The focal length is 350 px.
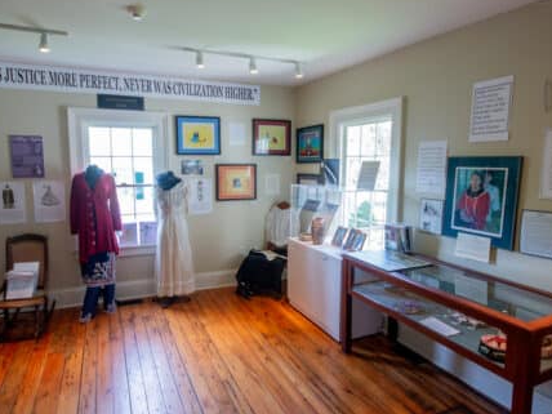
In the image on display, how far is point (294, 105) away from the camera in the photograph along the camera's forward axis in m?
4.47

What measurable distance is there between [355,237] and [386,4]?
181cm

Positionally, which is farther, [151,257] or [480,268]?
[151,257]

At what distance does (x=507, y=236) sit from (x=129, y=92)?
11.6 ft

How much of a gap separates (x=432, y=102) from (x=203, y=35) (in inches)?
70.0

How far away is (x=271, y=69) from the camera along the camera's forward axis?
3.51m

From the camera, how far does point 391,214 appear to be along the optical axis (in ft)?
10.2

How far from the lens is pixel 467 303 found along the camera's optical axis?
1.97 metres

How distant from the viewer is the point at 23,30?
231cm

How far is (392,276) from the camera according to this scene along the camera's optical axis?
2397mm

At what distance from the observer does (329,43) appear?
276 centimetres

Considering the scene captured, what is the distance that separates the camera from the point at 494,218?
91.7 inches

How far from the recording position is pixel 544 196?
6.87 feet

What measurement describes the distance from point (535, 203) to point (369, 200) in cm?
143

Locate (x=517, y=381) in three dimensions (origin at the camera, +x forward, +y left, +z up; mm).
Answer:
(1710, -1103, -796)

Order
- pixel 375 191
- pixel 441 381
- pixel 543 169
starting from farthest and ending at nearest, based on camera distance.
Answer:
pixel 375 191
pixel 441 381
pixel 543 169

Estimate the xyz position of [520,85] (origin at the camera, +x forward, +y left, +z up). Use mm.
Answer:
(2176, -1447, 724)

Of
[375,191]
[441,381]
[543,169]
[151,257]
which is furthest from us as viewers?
[151,257]

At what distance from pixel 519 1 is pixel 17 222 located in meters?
4.34

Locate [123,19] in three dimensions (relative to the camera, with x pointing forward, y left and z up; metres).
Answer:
(2.21, 1.00, 1.22)

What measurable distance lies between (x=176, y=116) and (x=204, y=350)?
2437 millimetres

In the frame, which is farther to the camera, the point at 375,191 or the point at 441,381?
the point at 375,191

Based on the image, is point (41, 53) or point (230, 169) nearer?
point (41, 53)
